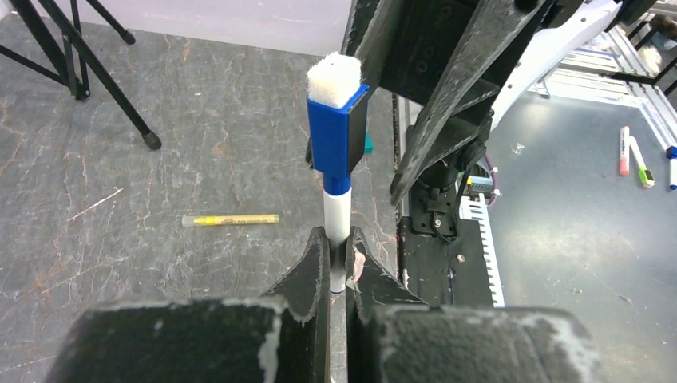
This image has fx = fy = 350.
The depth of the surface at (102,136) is 49.1 cm.
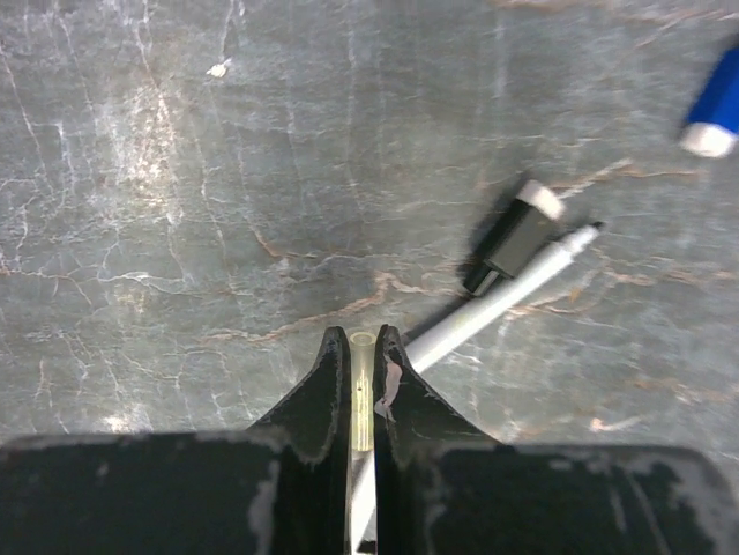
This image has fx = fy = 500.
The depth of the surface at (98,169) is 13.8 cm.
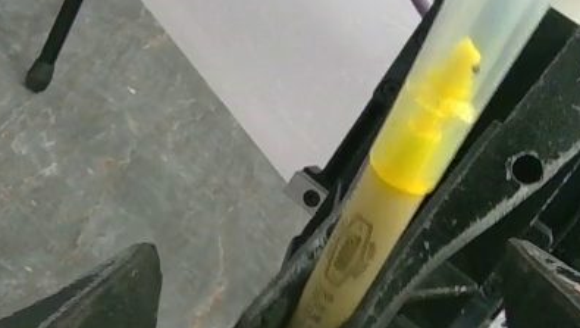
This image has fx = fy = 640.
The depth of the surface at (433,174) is 10.2 cm.
